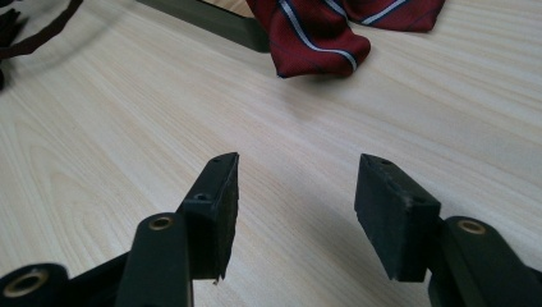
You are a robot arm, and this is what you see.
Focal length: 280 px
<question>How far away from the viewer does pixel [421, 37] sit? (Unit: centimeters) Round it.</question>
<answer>17 cm, roughly.</answer>
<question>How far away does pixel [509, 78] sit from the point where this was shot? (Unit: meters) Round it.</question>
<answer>I'd estimate 0.14 m.</answer>
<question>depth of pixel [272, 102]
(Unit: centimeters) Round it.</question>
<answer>Maybe 18 cm.</answer>
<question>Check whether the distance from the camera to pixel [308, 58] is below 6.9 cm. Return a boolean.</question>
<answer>false</answer>
